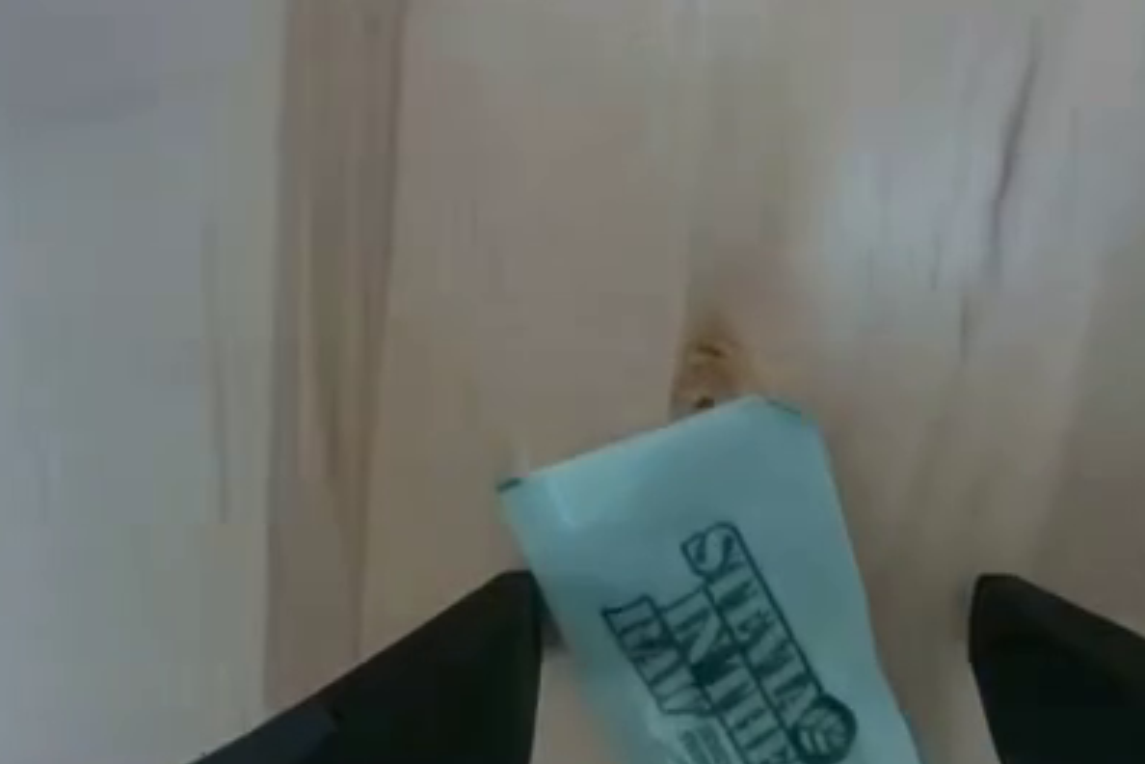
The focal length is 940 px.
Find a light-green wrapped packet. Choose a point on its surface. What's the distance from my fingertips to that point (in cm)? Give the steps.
Where the fingertips would meet: at (762, 615), depth ≈ 11.0 cm
Light-green wrapped packet: at (732, 655), depth ≈ 11.1 cm
Forward = object depth − fingertip depth = 11.1 − 11.0 = 0.1 cm
Right of the fingertips ≈ -0.3 cm
Down from the fingertips ≈ 0.5 cm
Distance = √(forward² + right² + down²) = √(0.1² + (-0.3)² + 0.5²) = 0.6 cm
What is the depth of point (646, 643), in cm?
11.1
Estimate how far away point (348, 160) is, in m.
0.101
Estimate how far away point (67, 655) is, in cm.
11.7
